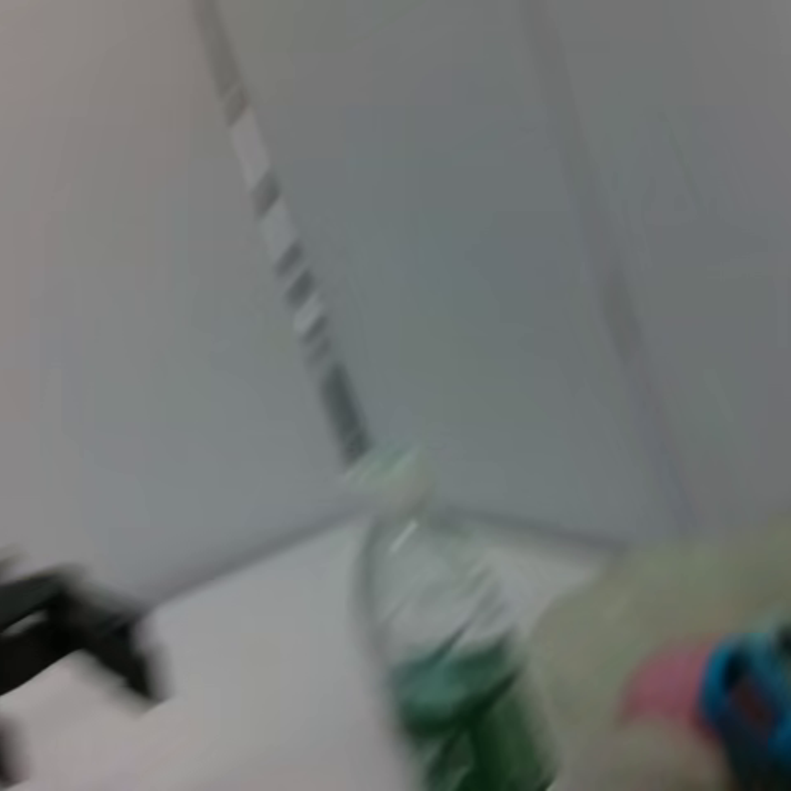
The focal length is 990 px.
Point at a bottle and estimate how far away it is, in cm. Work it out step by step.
Pixel: (439, 630)
Edges: (375, 654), (507, 607)
Apparent span = √((507 − 375)² + (654 − 607)²) = 140 px
Physical span ≈ 5.7 cm
Distance from the camera = focal length × physical span ÷ apparent span = 990 × 5.7 ÷ 140 = 40.3 cm
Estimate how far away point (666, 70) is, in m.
0.513
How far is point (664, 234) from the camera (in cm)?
55.5
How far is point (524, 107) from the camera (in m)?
0.614
